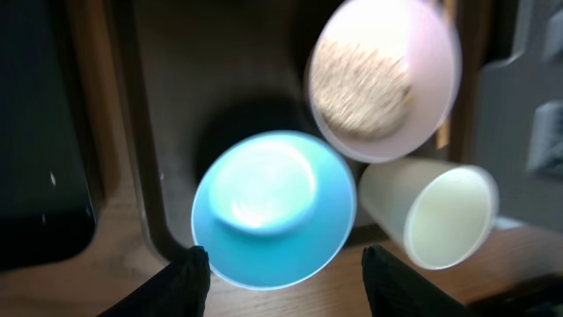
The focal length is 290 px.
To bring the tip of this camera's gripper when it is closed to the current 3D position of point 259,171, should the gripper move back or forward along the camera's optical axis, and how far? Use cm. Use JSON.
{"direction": "forward", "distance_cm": 14.0}

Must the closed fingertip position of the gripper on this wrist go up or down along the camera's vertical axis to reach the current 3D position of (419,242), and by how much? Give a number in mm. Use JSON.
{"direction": "down", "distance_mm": 29}

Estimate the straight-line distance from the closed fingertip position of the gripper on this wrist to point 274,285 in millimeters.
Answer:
136

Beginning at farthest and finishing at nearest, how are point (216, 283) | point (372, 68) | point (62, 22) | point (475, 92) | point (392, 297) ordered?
point (475, 92), point (216, 283), point (372, 68), point (62, 22), point (392, 297)

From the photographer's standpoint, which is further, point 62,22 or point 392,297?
point 62,22

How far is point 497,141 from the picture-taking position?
274 mm

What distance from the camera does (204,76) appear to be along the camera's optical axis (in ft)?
0.709

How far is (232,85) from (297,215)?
0.404ft

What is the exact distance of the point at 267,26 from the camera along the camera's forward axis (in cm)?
22.0

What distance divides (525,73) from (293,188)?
0.224 metres

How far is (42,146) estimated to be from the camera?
7.79 inches

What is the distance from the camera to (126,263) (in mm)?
234

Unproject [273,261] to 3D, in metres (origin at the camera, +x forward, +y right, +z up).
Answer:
(0.237, -0.009, -0.085)

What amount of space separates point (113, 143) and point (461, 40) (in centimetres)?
31.3

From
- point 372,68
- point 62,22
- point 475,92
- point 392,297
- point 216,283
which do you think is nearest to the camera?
point 392,297

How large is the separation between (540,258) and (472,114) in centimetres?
25.0

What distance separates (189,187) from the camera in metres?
0.231

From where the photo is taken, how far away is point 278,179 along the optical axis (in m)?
0.242

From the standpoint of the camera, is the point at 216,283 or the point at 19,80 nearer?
the point at 19,80

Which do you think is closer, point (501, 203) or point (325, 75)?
point (325, 75)

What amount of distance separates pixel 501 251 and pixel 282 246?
0.297 metres

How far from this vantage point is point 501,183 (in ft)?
0.906

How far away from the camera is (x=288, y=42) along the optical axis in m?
0.227

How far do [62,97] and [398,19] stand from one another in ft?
0.808

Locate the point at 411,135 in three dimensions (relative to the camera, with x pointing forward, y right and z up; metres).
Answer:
(0.232, 0.104, 0.020)

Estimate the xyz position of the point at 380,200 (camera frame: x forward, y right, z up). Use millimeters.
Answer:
(234, 79, -34)

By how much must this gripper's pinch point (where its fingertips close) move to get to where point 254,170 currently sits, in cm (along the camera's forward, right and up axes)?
(13.9, -2.3, 2.5)
